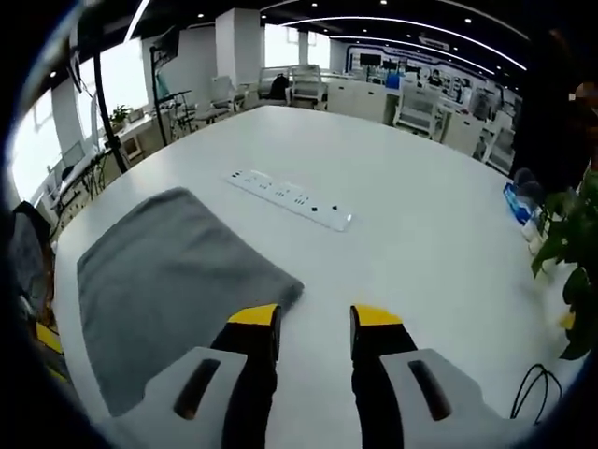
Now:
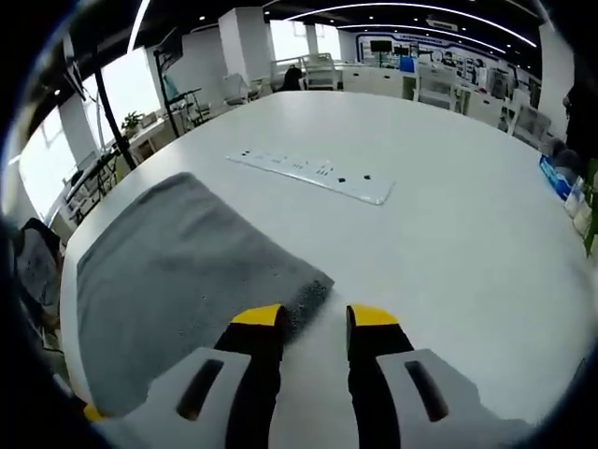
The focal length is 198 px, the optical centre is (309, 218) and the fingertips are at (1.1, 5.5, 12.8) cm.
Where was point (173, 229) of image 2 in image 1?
[174, 241]
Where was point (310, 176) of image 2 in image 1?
[290, 204]
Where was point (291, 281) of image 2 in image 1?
[277, 284]
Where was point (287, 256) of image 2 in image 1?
[272, 267]
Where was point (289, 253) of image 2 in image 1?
[273, 265]
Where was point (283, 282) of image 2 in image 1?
[271, 285]
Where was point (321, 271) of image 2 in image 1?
[298, 280]
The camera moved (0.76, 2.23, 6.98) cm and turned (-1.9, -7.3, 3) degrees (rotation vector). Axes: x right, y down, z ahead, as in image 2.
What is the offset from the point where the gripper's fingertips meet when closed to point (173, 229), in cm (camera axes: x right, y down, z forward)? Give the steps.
In image 1: (174, 241)
Lens distortion: large, but it mostly cancels out here
Without the rotation = (174, 241) rotated by (1.9, 7.3, -3) degrees = (210, 239)
Shift in x = 210 - 173 = 37 px
Pixels from centre = 210 - 309 = -99 px
Depth = (focal length * move right - pixels from centre * move ahead) / shift = (198 * 0.76 - (-99) * 6.98) / 37 = (150.48 - (-691.02)) / 37 = 841.5 / 37 = 22.7 cm
Right of the camera ≈ -18.8 cm
Down from the camera ≈ 1.6 cm
From the fingertips = (right, down, depth) - fingertips = (-18.8, 1.6, 22.7) - (1.1, 5.5, 12.8) = (-19.9, -3.9, 9.9) cm
Between the fingers? no
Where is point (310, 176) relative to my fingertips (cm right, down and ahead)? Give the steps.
In image 1: (290, 204)
Lens distortion: small
Without the rotation = (290, 204) rotated by (1.9, 7.3, -3) degrees = (314, 198)
Shift in y = 198 - 176 = 22 px
Pixels from centre = 198 - 218 = -20 px
Depth = (focal length * move down - pixels from centre * move ahead) / shift = (198 * 2.23 - (-20) * 6.98) / 22 = (441.54 - (-139.6)) / 22 = 581.14 / 22 = 26.4 cm
Right of the camera = (x - centre x) * depth / focal length = (310 - 309) * 26.4 / 198 = 0.1 cm
Down from the camera = (y - centre y) * depth / focal length = (176 - 218) * 26.4 / 198 = -5.6 cm
From the fingertips = (right, down, depth) - fingertips = (0.1, -5.6, 26.4) - (1.1, 5.5, 12.8) = (-1.0, -11.1, 13.6) cm
Between the fingers? no
